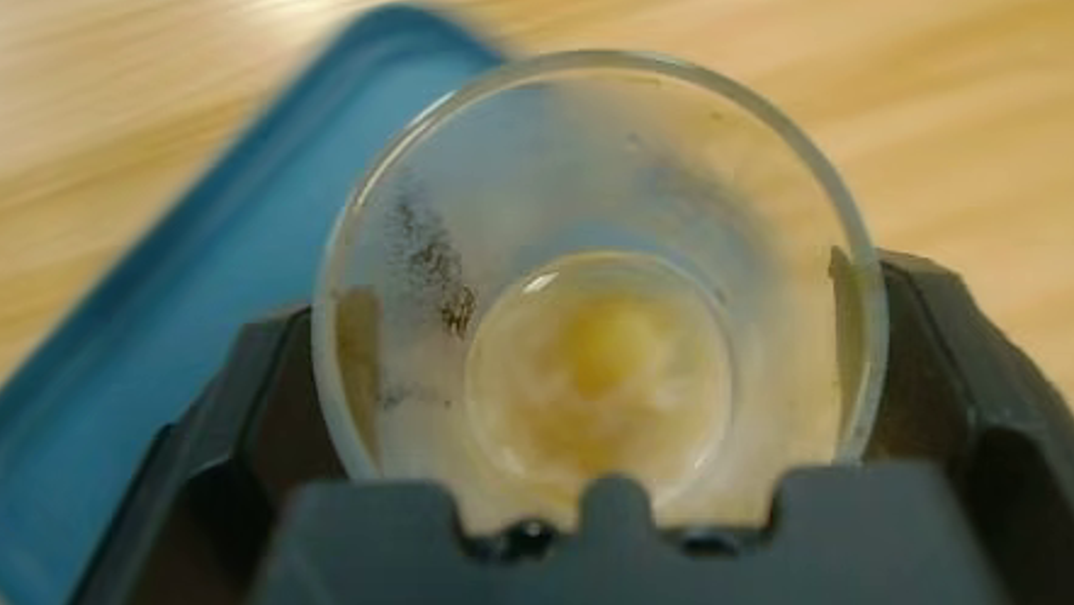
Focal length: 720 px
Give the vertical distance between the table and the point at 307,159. 0.0 centimeters.
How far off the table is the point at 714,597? 17.9 centimeters.
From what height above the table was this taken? 23.0 centimeters.
